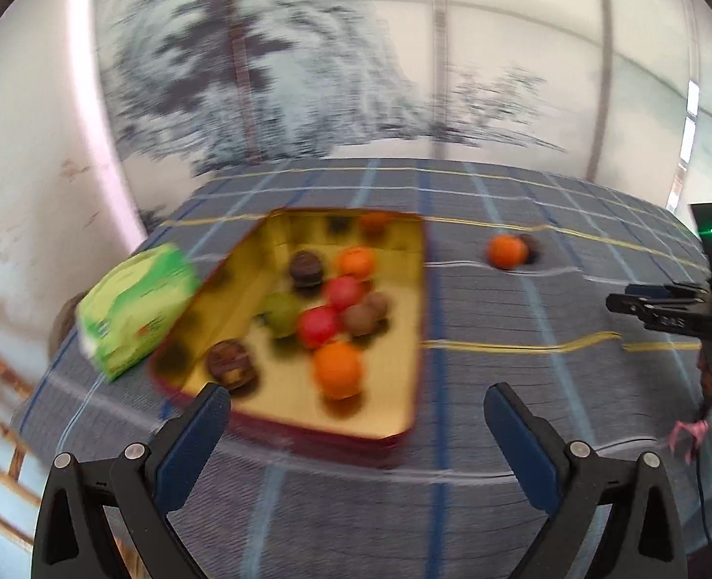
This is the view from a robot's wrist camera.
| less depth (the point at (527,293) vs the point at (308,166)) | the point at (527,293) |
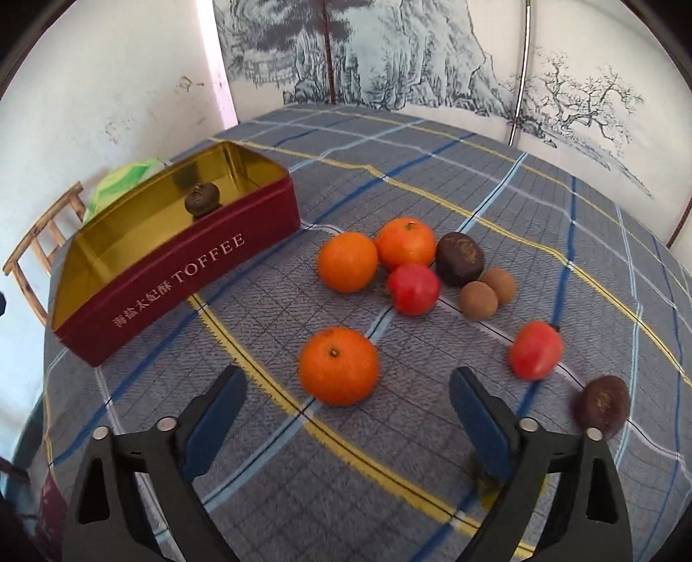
| less depth (the point at (330,259) vs the point at (334,70)) | the point at (330,259) |
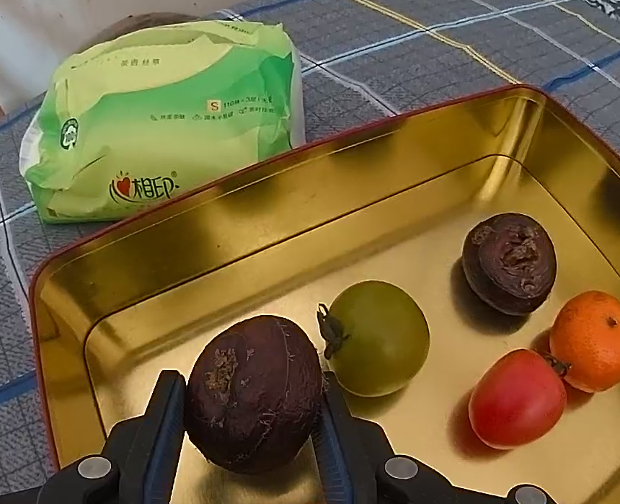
| less depth (the point at (330,460) vs the point at (10,119)) | the point at (330,460) |
